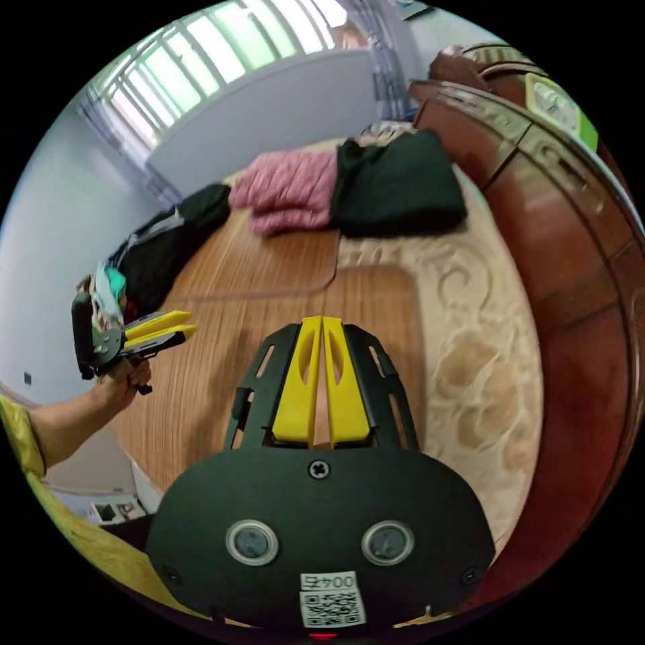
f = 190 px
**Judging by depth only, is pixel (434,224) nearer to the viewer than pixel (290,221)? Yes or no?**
yes

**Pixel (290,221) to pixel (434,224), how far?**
6.7 in

